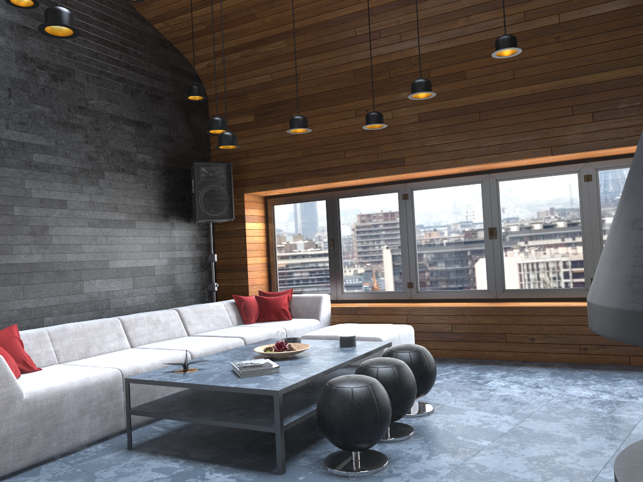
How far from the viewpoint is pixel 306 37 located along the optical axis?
627cm

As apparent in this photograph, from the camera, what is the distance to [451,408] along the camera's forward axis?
12.8 ft

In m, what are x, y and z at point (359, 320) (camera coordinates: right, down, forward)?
(0.43, 0.90, 6.24)

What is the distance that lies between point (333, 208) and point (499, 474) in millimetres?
4512

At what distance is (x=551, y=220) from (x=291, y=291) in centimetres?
291

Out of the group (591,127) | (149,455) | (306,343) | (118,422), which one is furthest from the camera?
(591,127)

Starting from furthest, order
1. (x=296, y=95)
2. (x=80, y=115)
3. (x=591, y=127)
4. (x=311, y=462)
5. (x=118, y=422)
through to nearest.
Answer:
(x=296, y=95)
(x=80, y=115)
(x=591, y=127)
(x=118, y=422)
(x=311, y=462)

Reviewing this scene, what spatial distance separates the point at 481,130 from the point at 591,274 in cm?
180

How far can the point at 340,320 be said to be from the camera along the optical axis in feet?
20.8

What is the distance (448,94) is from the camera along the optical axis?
577cm

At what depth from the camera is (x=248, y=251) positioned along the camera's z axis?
7013 mm

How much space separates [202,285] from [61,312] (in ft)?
6.53

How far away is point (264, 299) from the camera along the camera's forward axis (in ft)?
20.2

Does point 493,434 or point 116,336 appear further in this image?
point 116,336

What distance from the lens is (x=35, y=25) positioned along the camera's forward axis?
5147 millimetres

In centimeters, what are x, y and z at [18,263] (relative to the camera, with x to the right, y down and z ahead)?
(-265, 20, 487)

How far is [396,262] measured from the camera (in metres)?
6.53

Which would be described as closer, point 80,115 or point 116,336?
point 116,336

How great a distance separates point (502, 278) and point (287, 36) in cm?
359

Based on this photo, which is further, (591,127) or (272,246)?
(272,246)

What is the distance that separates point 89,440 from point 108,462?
1.19 ft

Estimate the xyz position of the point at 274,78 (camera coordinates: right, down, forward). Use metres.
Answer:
(-0.57, -1.96, 6.75)

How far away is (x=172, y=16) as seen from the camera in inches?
248
